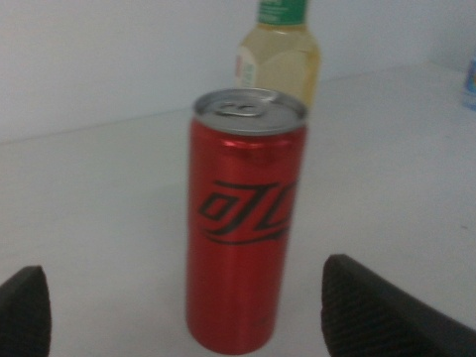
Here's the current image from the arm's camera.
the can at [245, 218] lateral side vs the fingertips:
Right.
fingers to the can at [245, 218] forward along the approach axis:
0.10 meters.
